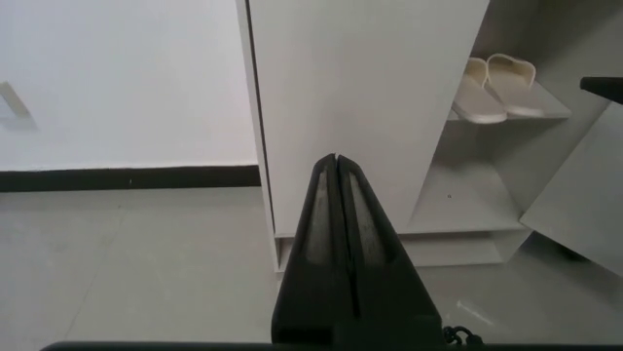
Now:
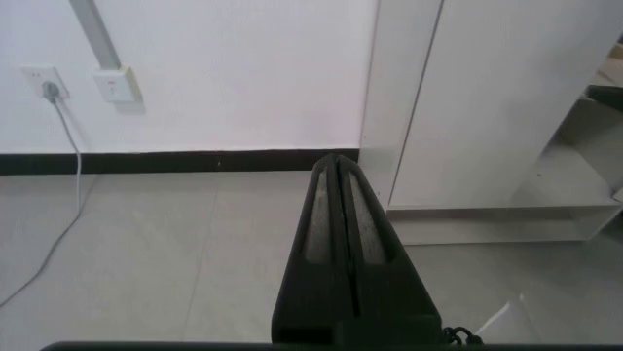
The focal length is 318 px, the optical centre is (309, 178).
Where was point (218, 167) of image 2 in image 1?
[126, 184]
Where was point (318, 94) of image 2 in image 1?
[216, 108]
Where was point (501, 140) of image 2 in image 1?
[371, 164]
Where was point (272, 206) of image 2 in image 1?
[175, 226]
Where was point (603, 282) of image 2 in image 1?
[517, 311]
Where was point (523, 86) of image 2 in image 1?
[372, 106]
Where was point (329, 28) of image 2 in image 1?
[211, 40]
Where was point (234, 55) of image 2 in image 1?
[116, 69]
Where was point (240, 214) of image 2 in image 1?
[140, 234]
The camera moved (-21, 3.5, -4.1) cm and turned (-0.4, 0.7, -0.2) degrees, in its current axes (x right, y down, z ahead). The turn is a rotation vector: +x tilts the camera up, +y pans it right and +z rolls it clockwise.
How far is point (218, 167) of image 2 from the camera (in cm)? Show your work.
In image 1: (126, 184)
Lens distortion: small
Corrected for the turn = (126, 184) rotated by (0.4, -0.7, 0.2) degrees = (121, 181)
Shift in x = 121 - 218 = -97 px
Pixels from centre = 121 - 309 = -188 px
Depth = (focal length × move right - pixels from centre × move ahead) / shift = (318 × (-21) - (-188) × (-4.1)) / (-97) = (-6678 - 770.8) / (-97) = -7448.8 / (-97) = 76.8 cm
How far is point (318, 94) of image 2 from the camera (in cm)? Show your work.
In image 1: (216, 108)
Lens distortion: small
Corrected for the turn = (216, 108) rotated by (0.4, -0.7, 0.2) degrees = (212, 105)
Shift in x = 212 - 318 = -106 px
Pixels from centre = 212 - 309 = -97 px
Depth = (focal length × move right - pixels from centre × move ahead) / shift = (318 × (-21) - (-97) × (-4.1)) / (-106) = (-6678 - 397.7) / (-106) = -7075.7 / (-106) = 66.8 cm
